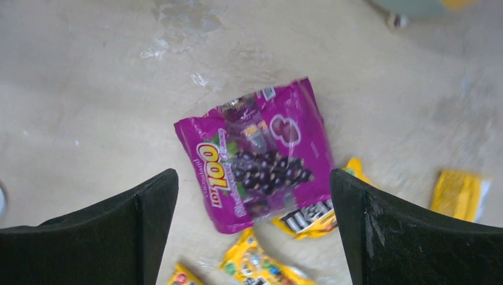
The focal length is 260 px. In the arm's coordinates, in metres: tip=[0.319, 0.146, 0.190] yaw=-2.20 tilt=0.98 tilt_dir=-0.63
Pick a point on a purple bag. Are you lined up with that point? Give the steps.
Purple bag: at (255, 143)
Going straight down, the gripper lands at: (255, 170)
Error right in the image ≈ 0.001 m
Error up in the image ≈ 0.026 m
Image right, in the arm's axes = (cos(yaw), sin(yaw)) = (cos(-2.20), sin(-2.20)) = (-0.589, -0.808)
Image up, in the arm's axes = (-sin(yaw), cos(yaw)) = (0.808, -0.589)
Move = error right × image right + error up × image up = 0.001 × (-0.589, -0.808) + 0.026 × (0.808, -0.589) = (0.020, -0.016) m
New position = tip + move = (0.319, 0.146) + (0.020, -0.016) = (0.339, 0.130) m
Distance to move = √(0.020² + (-0.016)²) = 0.026 m
Lined up (within 0.02 m)? 0.026 ≥ 0.02, so no
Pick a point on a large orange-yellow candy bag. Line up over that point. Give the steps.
Large orange-yellow candy bag: at (309, 222)
Going straight down, the gripper lands at: (255, 170)
Error right in the image ≈ 0.064 m
Error up in the image ≈ -0.062 m
Image right, in the arm's axes = (cos(yaw), sin(yaw)) = (cos(-2.20), sin(-2.20)) = (-0.589, -0.808)
Image up, in the arm's axes = (-sin(yaw), cos(yaw)) = (0.808, -0.589)
Move = error right × image right + error up × image up = 0.064 × (-0.589, -0.808) + (-0.062) × (0.808, -0.589) = (-0.088, -0.015) m
New position = tip + move = (0.319, 0.146) + (-0.088, -0.015) = (0.231, 0.131) m
Distance to move = √((-0.088)² + (-0.015)²) = 0.089 m
Lined up before moving (within 0.02 m)? 0.089 ≥ 0.02, so no
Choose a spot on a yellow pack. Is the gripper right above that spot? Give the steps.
Yellow pack: at (461, 188)
Going straight down, the gripper lands at: (255, 170)
Error right in the image ≈ 0.248 m
Error up in the image ≈ -0.023 m
Image right, in the arm's axes = (cos(yaw), sin(yaw)) = (cos(-2.20), sin(-2.20)) = (-0.589, -0.808)
Image up, in the arm's axes = (-sin(yaw), cos(yaw)) = (0.808, -0.589)
Move = error right × image right + error up × image up = 0.248 × (-0.589, -0.808) + (-0.023) × (0.808, -0.589) = (-0.165, -0.187) m
New position = tip + move = (0.319, 0.146) + (-0.165, -0.187) = (0.154, -0.041) m
Distance to move = √((-0.165)² + (-0.187)²) = 0.249 m
Lined up (within 0.02 m)? 0.249 ≥ 0.02, so no
